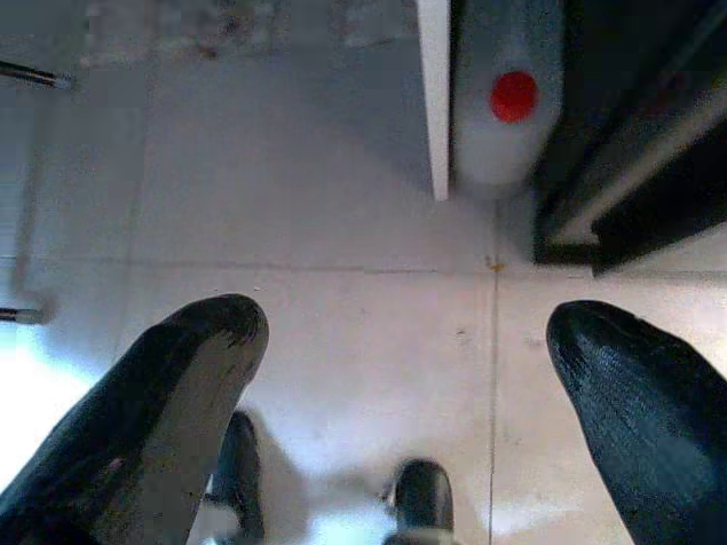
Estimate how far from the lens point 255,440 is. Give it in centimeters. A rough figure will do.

It's about 63 cm away.

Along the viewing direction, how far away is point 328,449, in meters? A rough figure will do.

Estimated at 0.62 m.

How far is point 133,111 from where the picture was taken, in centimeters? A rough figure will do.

Looks like 72 cm.

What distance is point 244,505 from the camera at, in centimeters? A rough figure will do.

Estimated at 56 cm.

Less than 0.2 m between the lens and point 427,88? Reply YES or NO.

NO.

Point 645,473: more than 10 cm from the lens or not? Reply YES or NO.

NO.

